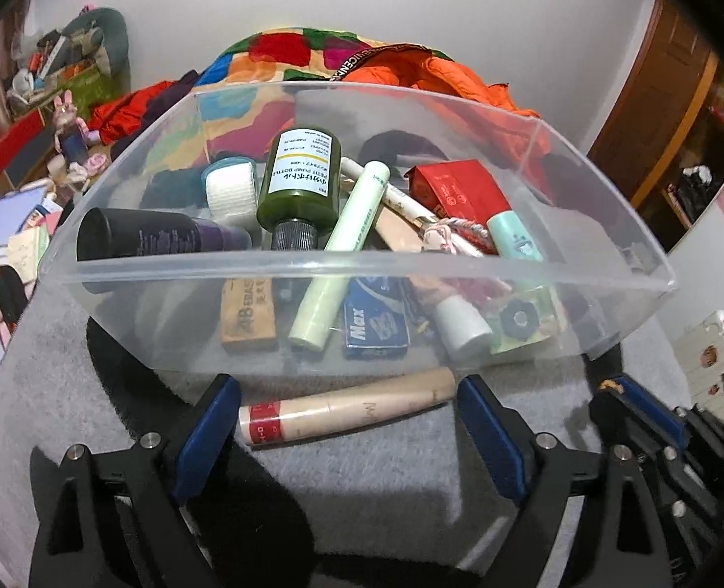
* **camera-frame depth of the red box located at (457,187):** 174 mm
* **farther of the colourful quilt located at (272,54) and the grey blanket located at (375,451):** the colourful quilt
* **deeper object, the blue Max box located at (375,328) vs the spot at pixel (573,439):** the spot at pixel (573,439)
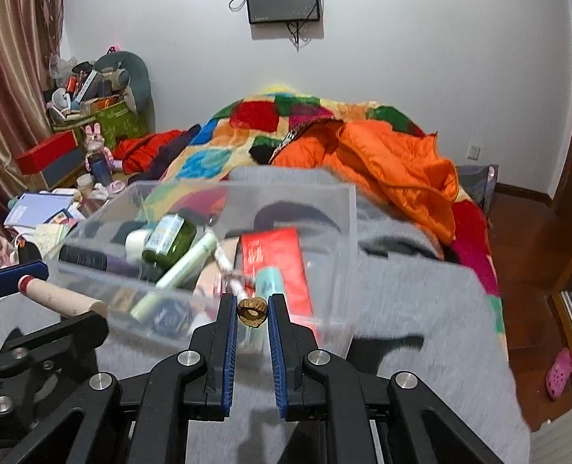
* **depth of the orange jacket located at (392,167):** 456 mm
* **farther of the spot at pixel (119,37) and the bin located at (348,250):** the spot at pixel (119,37)
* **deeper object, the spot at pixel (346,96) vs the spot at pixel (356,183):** the spot at pixel (346,96)
